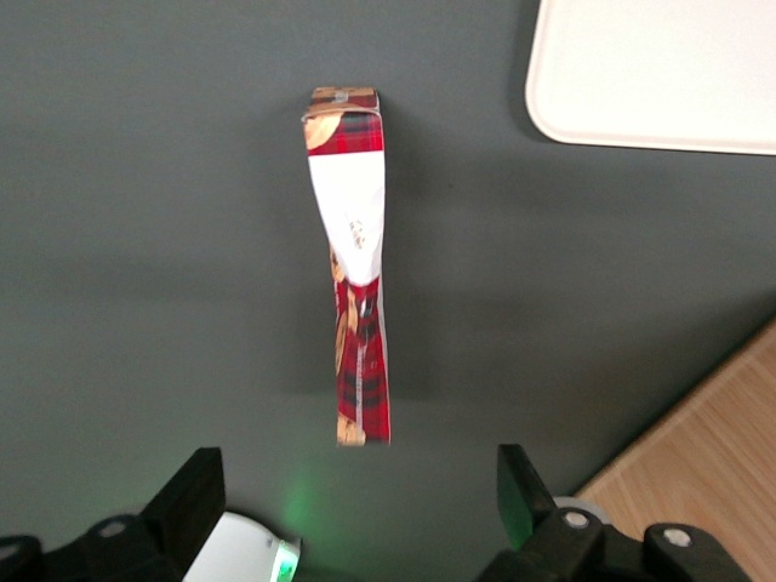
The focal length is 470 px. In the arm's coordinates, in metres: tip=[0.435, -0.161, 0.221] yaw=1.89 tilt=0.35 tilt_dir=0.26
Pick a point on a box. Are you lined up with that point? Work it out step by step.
Box: at (359, 268)
Going straight down, the gripper lands at: (372, 280)
Gap right in the image ≈ -0.007 m
Gap up in the image ≈ 0.008 m
Image right, in the arm's axes = (cos(yaw), sin(yaw)) = (cos(1.89), sin(1.89)) = (-0.314, 0.949)
Image up, in the arm's axes = (-sin(yaw), cos(yaw)) = (-0.949, -0.314)
Move = gap right · image right + gap up · image up = -0.007 · (-0.314, 0.949) + 0.008 · (-0.949, -0.314) = (-0.005, -0.009) m
New position = tip + move = (0.435, -0.161) + (-0.005, -0.009) = (0.430, -0.170) m
Distance to move = √((-0.005)² + (-0.009)²) = 0.010 m
Lined up (within 0.02 m)? 0.010 < 0.02, so yes
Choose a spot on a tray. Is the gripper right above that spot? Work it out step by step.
Tray: at (655, 73)
Going straight down, the gripper lands at: (372, 280)
Gap right in the image ≈ 0.180 m
Gap up in the image ≈ 0.102 m
Image right, in the arm's axes = (cos(yaw), sin(yaw)) = (cos(1.89), sin(1.89)) = (-0.314, 0.949)
Image up, in the arm's axes = (-sin(yaw), cos(yaw)) = (-0.949, -0.314)
Move = gap right · image right + gap up · image up = 0.180 · (-0.314, 0.949) + 0.102 · (-0.949, -0.314) = (-0.153, 0.139) m
New position = tip + move = (0.435, -0.161) + (-0.153, 0.139) = (0.282, -0.022) m
Distance to move = √((-0.153)² + 0.139²) = 0.207 m
Lined up (within 0.02 m)? 0.207 ≥ 0.02, so no
